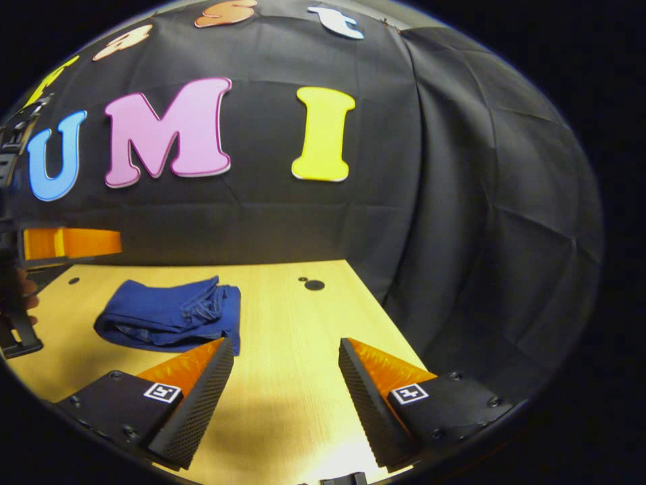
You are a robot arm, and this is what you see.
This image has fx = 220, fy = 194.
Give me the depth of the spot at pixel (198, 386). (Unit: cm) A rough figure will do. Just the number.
7
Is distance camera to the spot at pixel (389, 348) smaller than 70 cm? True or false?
true
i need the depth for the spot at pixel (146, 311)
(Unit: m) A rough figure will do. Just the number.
0.32
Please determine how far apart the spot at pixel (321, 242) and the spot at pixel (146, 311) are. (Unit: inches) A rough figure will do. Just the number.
20
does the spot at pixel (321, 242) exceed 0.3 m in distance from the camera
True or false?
true
